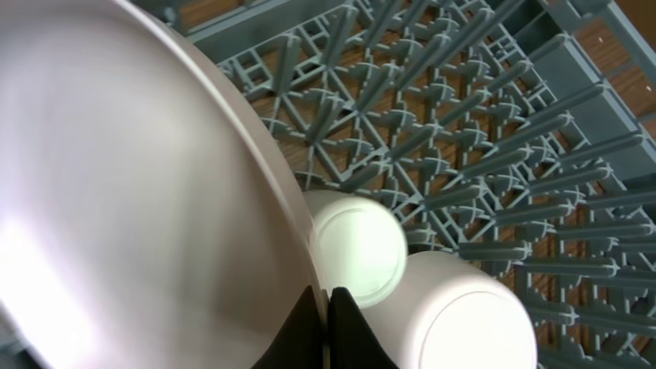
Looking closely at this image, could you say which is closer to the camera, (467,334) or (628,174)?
(467,334)

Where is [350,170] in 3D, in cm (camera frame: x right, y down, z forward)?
(2.2, -1.1, 28.9)

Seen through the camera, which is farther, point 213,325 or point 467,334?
point 467,334

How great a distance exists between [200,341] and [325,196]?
94mm

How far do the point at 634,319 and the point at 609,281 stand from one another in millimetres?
74

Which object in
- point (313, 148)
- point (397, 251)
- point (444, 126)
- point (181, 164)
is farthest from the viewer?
point (444, 126)

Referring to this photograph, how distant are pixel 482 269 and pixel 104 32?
12.31 inches

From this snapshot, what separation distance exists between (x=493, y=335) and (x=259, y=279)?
6.51 inches

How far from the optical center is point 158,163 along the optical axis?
0.102m

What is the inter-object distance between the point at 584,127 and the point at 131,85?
406 mm

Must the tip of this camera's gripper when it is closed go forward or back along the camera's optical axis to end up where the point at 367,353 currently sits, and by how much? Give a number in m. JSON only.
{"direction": "back", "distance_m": 0.036}

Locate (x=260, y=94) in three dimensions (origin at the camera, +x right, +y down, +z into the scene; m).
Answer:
(-0.056, -0.078, 0.292)

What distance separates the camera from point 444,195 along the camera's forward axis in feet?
0.875

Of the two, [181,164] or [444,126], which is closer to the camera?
[181,164]

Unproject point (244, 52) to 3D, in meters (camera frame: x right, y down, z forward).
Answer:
(-0.070, -0.114, 0.289)

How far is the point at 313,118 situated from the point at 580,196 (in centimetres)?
26.6

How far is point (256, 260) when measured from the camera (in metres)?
0.104

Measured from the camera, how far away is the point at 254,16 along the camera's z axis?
0.257 m

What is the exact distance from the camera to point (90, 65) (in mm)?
93

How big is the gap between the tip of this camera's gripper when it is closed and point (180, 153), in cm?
6.1

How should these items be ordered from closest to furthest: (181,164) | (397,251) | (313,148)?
(181,164) < (397,251) < (313,148)

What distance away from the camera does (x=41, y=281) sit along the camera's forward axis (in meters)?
0.126

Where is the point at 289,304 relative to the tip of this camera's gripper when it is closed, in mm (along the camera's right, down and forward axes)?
(-11, 3, 7)

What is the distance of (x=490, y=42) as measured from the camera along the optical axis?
0.361 m

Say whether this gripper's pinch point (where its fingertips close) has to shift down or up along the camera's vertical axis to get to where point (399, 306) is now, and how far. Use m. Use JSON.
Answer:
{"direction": "down", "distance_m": 0.039}

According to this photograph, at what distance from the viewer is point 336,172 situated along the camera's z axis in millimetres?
285

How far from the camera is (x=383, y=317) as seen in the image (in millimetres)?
203
